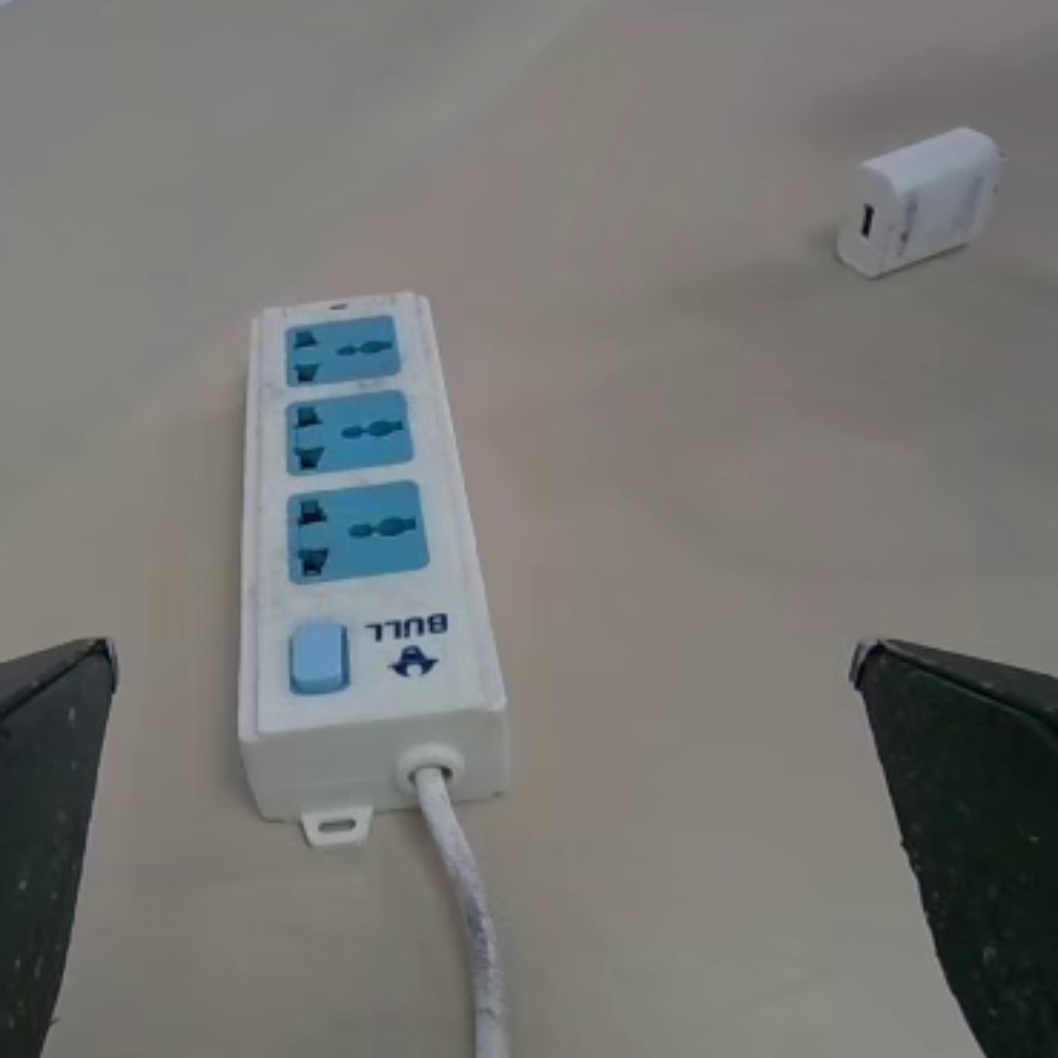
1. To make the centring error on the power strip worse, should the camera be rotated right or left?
Right.
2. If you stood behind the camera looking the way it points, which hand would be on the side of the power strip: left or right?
Left.
